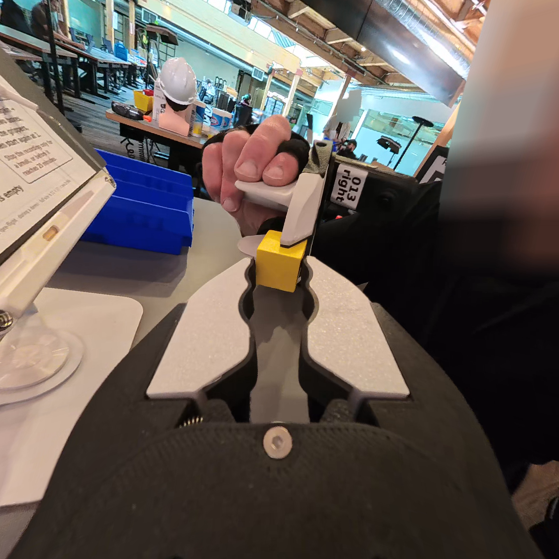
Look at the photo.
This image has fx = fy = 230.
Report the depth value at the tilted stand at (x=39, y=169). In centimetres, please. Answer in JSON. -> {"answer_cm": 19.2}
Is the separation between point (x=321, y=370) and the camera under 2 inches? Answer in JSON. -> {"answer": false}
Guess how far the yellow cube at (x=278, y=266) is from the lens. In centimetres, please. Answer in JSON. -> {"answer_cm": 13.0}
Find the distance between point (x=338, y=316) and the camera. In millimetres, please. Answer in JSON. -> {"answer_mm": 86}
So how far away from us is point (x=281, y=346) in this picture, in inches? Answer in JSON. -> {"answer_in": 15.3}
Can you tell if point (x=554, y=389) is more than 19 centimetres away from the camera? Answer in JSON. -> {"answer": true}
